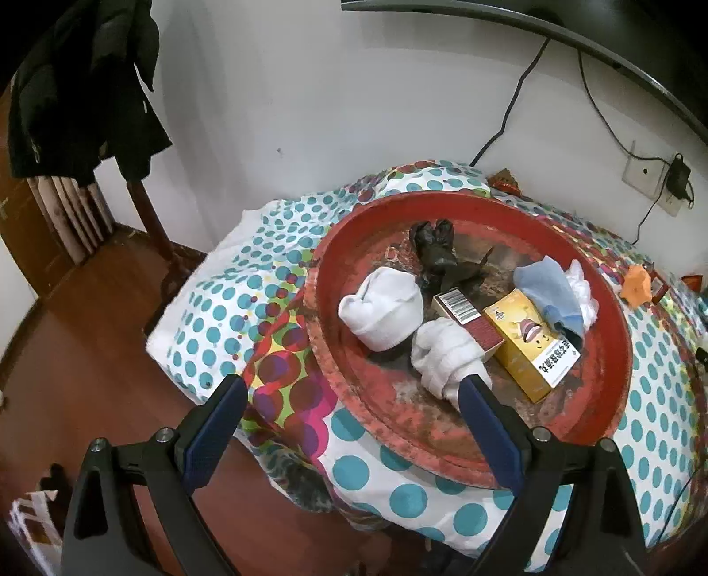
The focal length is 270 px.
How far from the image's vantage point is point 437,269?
0.709 feet

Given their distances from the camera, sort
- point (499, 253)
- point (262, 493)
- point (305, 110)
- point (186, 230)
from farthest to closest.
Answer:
point (186, 230) > point (262, 493) > point (305, 110) > point (499, 253)

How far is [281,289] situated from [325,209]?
256 millimetres

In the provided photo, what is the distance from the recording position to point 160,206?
1034 millimetres

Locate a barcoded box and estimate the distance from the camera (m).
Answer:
(467, 317), 0.194 m

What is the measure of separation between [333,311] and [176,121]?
0.910 metres

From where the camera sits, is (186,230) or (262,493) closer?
(262,493)

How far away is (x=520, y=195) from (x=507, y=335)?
14.01 inches

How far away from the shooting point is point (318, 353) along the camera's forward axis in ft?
0.549

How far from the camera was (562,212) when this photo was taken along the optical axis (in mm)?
372

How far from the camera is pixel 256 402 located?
18.8cm

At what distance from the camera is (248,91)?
473mm

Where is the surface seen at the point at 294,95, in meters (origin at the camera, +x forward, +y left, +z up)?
(0.454, 0.126, 0.442)

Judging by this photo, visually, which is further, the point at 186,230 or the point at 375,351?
the point at 186,230

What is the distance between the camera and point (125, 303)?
108.8 cm

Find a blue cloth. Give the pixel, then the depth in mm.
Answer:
(551, 290), 193 mm

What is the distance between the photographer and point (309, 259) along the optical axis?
43.3cm

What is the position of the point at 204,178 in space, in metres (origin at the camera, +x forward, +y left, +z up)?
(0.761, 0.504, 0.415)

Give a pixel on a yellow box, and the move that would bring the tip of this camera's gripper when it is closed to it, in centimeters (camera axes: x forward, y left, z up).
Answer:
[531,344], offset (4.3, -13.6, 0.2)

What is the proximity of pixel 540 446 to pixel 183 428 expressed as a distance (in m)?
0.107

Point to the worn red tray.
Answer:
(443, 452)
